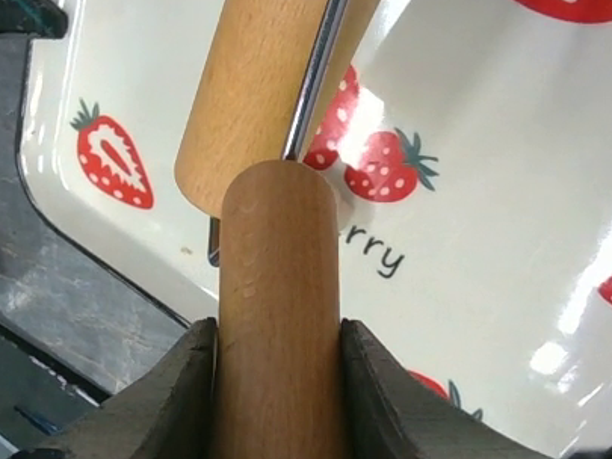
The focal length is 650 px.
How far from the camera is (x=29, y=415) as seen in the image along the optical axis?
0.519 metres

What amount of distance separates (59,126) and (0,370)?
9.58 inches

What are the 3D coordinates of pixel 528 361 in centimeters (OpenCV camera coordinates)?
(10.0, 6.0, 29.4)

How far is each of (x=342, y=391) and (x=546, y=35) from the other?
0.578ft

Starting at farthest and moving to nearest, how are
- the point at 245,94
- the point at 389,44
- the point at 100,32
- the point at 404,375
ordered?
1. the point at 100,32
2. the point at 389,44
3. the point at 245,94
4. the point at 404,375

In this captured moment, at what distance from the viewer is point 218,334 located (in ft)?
0.437

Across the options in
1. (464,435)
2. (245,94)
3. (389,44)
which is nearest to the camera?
(464,435)

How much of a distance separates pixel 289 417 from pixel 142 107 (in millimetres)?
267

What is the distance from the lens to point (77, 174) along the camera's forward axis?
0.389 meters

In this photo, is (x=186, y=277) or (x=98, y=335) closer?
(x=186, y=277)

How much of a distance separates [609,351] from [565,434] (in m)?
0.049

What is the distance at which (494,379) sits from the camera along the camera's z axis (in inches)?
12.04

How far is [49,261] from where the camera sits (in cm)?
43.7

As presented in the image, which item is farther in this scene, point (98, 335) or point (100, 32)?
point (98, 335)

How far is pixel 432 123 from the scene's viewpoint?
273 millimetres

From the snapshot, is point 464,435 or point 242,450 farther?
point 242,450

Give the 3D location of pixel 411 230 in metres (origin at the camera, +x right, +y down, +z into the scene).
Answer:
(0.047, 0.001, 0.296)

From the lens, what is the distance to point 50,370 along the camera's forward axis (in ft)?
1.588

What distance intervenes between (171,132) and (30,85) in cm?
10.4

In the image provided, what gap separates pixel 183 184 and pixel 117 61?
0.161 m

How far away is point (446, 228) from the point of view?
0.288 meters

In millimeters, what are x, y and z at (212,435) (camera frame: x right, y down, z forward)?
(-17, 37, 114)

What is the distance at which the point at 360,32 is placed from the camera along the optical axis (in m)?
0.183
